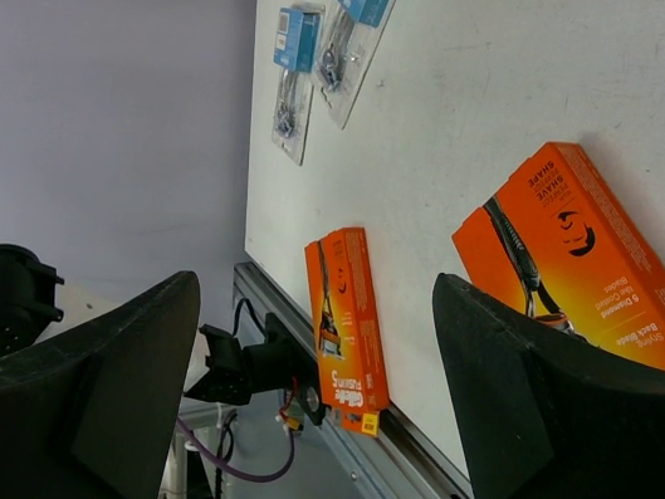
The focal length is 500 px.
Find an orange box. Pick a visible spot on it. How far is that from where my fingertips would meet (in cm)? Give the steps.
Where the fingertips would meet: pixel (307, 273), depth ~ 14.9 cm
Orange box: pixel (340, 280), depth ~ 50.0 cm
Ahead = object depth - fingertip depth = 50.0 - 14.9 = 35.1 cm
Right of the fingertips ~ 2.6 cm
Down from the fingertips ~ 5.2 cm
Straight-line distance = sqrt(ahead**2 + right**2 + down**2) = sqrt(35.1**2 + 2.6**2 + 5.2**2) = 35.6 cm
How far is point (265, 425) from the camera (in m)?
0.804
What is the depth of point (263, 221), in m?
0.787
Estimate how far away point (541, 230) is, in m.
0.275
